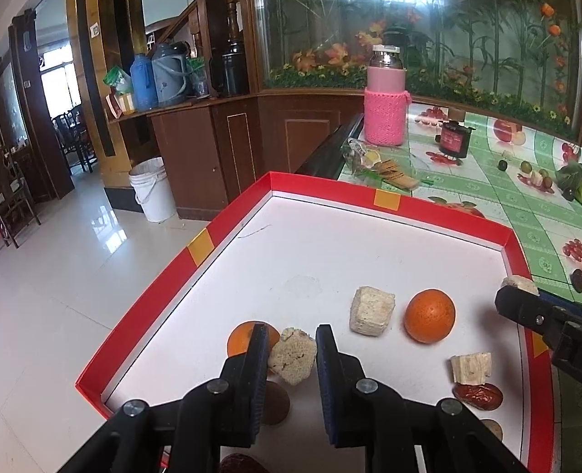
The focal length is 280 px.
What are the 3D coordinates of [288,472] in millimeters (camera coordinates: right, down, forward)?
(-1, 112, 99)

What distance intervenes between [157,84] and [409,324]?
1559 millimetres

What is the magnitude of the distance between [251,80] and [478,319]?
55.77 inches

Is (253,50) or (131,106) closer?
(253,50)

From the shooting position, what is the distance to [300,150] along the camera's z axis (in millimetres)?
1401

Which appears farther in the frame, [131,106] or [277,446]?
[131,106]

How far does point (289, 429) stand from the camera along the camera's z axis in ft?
0.39

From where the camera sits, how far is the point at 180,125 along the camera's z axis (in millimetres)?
1326

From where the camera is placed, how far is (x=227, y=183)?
4.931ft

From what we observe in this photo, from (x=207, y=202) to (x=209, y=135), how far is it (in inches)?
16.63

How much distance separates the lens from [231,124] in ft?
4.36

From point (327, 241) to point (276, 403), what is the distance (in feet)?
0.47

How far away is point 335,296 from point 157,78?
58.92 inches

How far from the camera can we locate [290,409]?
12.7 centimetres

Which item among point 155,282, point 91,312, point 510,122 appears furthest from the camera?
point 91,312

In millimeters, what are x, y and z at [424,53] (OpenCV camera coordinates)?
(612, -867, 997)

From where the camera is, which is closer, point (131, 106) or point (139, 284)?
point (139, 284)

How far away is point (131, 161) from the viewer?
1.68 metres

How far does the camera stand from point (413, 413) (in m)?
0.06

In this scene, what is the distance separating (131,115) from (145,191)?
19.95 inches

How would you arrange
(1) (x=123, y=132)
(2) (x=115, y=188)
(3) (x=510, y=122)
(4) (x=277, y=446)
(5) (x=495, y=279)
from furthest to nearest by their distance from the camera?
(2) (x=115, y=188), (1) (x=123, y=132), (3) (x=510, y=122), (5) (x=495, y=279), (4) (x=277, y=446)

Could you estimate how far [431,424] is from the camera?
0.06 meters

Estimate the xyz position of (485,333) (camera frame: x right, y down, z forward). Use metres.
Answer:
(0.137, 0.065, 0.154)
